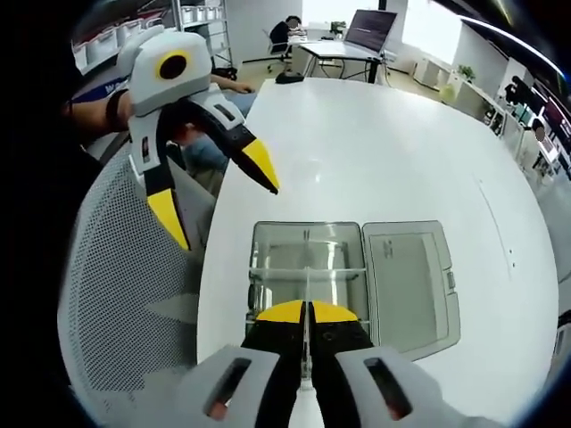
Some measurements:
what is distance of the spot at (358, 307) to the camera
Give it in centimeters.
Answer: Around 18.2 centimeters.
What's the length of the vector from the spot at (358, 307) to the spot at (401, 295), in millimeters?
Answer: Around 50 millimeters.
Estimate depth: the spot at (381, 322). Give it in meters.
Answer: Around 0.153 meters.
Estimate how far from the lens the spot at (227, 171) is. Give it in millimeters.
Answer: Around 308 millimeters.
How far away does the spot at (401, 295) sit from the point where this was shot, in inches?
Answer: Around 6.6 inches.
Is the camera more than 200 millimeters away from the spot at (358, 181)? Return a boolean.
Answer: True
